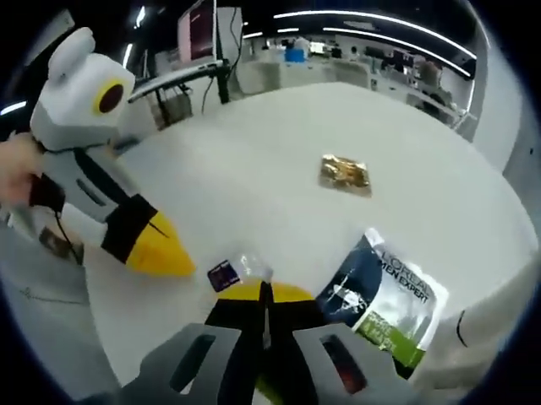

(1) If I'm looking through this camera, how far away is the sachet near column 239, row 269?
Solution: Roughly 13.5 cm.
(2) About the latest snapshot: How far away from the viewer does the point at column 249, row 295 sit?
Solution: Roughly 8.7 cm.
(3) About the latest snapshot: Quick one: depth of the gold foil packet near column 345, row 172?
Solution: Roughly 20.8 cm.
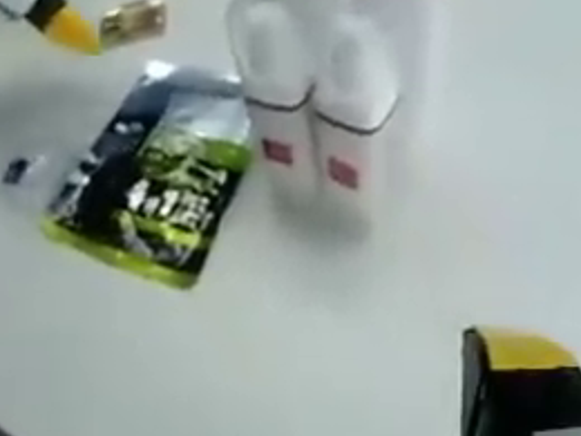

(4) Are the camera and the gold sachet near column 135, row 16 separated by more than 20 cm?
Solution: Yep.
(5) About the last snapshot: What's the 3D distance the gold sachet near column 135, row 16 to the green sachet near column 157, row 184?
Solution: Roughly 21.5 cm.
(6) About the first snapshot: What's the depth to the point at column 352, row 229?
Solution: Roughly 15.2 cm.
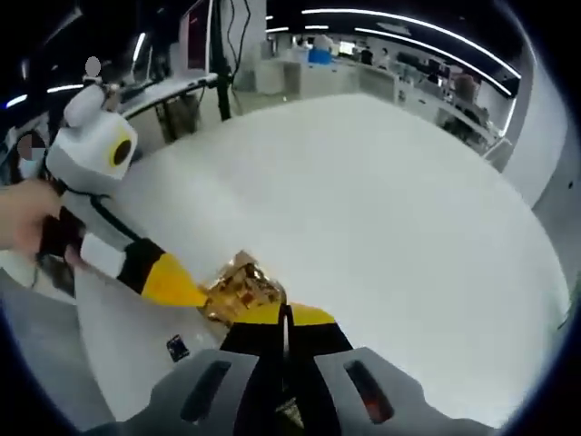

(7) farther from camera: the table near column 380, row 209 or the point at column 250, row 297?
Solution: The table near column 380, row 209.
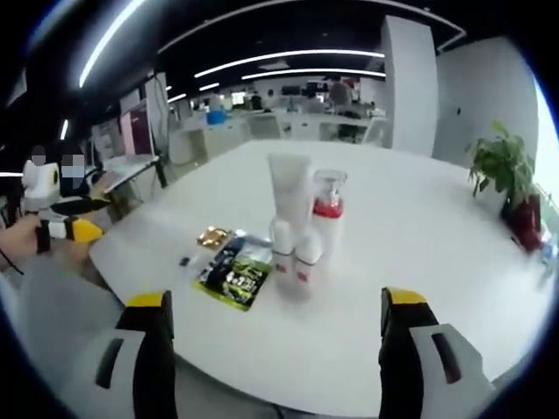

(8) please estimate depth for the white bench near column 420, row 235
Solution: Roughly 33.3 cm.
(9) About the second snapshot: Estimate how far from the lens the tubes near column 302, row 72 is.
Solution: Roughly 17.5 cm.
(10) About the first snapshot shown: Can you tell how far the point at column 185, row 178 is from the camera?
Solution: Roughly 22.1 cm.
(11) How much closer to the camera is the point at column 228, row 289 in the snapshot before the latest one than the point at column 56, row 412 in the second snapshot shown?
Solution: 7.4 cm.
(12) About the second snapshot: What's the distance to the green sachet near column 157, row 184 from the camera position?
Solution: Roughly 27.7 cm.
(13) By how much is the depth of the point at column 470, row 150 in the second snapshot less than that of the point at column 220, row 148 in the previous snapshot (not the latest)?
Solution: 8.0 cm.
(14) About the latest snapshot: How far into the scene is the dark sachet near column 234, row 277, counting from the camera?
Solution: Roughly 29.4 cm.
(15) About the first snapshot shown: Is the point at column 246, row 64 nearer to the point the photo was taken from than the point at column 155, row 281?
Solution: Nope.
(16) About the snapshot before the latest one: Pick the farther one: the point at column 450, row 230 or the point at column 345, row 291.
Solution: The point at column 450, row 230.
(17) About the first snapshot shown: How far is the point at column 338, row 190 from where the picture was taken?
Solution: Roughly 18.9 cm.
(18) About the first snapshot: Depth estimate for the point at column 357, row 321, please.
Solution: Roughly 9.5 cm.
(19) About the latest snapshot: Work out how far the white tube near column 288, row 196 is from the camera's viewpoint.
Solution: Roughly 24.3 cm.
